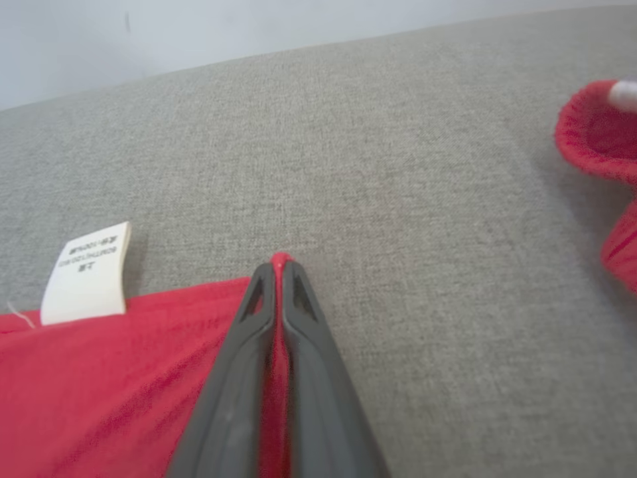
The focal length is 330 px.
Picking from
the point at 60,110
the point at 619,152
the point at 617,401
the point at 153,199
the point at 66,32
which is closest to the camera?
the point at 617,401

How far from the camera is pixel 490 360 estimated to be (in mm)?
82

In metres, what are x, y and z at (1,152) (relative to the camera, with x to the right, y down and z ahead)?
(-0.183, -0.051, 0.171)

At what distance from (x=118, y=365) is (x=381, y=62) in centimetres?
19.5

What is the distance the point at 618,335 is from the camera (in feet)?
0.276

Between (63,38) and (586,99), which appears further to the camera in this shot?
(63,38)

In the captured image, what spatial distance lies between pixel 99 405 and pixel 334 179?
105 mm

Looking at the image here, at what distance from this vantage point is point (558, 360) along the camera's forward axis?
81 mm

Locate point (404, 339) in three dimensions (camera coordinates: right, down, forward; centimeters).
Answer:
(2.3, 2.7, 8.7)

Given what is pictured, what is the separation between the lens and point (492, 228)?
10.8 cm

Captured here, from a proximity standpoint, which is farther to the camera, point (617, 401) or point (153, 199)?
point (153, 199)

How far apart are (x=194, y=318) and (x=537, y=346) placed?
0.306ft

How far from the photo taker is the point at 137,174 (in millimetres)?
141

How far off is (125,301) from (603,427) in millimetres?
131

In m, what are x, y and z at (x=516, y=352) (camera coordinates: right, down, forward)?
(0.050, 0.029, 0.083)

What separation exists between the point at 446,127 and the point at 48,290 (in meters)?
0.162

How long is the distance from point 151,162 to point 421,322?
0.132 metres

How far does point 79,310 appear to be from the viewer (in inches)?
3.77

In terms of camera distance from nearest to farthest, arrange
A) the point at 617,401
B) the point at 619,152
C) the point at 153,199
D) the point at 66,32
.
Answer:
the point at 617,401 → the point at 619,152 → the point at 153,199 → the point at 66,32

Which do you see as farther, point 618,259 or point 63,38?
point 63,38

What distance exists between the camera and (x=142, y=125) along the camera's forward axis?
170mm

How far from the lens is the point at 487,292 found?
9.4 cm

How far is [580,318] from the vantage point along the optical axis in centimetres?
8.7
